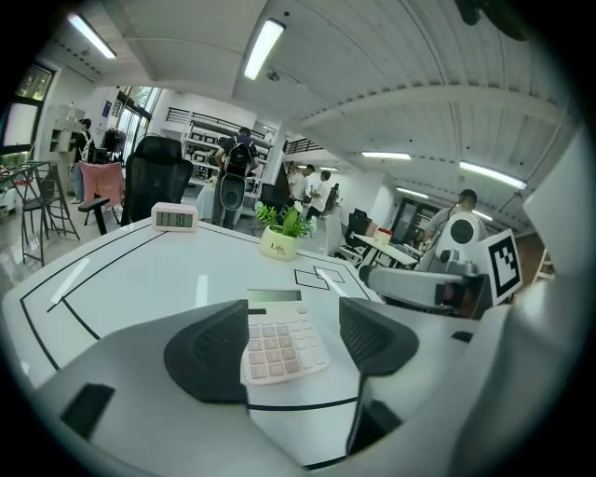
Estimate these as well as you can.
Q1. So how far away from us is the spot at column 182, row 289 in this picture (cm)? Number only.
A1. 20

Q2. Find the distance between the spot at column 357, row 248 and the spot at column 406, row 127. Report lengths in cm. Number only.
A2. 280

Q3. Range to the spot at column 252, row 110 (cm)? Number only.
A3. 262

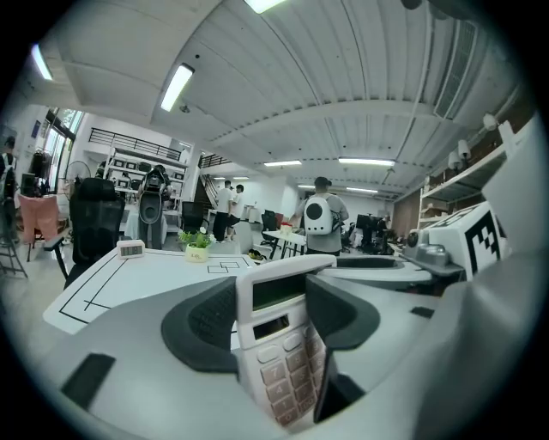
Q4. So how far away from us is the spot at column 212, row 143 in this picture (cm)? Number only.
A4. 348

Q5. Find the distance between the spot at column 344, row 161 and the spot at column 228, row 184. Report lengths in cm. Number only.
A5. 313

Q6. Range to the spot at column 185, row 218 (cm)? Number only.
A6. 227

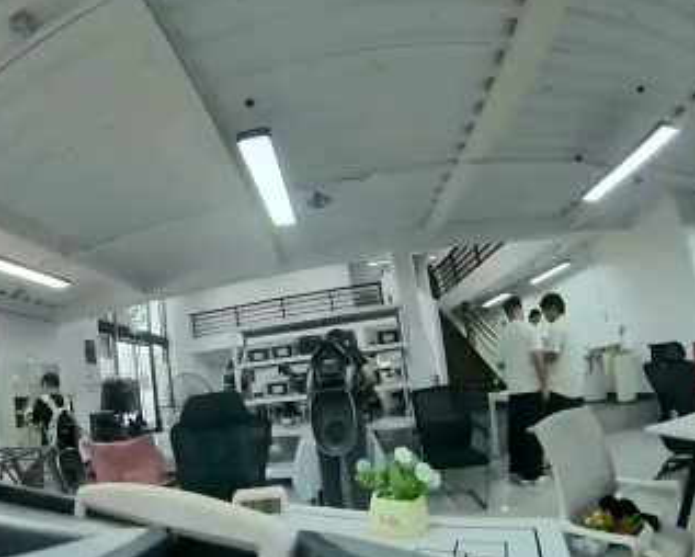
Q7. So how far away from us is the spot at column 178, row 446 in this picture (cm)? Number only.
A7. 125

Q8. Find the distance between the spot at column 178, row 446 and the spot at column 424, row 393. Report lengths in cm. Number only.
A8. 215

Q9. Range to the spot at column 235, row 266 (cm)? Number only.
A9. 416

